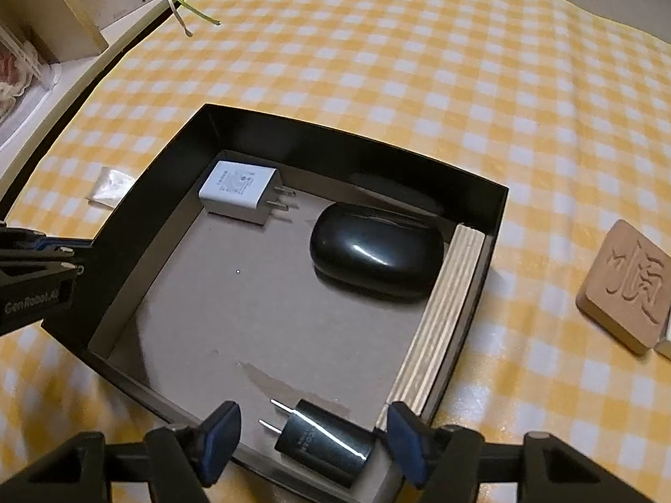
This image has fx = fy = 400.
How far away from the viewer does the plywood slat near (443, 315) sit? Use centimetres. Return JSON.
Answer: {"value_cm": 20.1}
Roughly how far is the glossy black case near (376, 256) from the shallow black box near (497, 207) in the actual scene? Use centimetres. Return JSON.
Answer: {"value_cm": 7.4}
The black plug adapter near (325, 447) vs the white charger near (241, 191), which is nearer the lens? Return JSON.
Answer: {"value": "black plug adapter"}
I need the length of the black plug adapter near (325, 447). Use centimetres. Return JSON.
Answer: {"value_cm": 4.4}
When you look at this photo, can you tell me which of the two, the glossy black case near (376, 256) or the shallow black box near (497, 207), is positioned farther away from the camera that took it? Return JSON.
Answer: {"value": "glossy black case"}
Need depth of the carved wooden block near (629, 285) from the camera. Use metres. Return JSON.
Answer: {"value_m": 0.202}
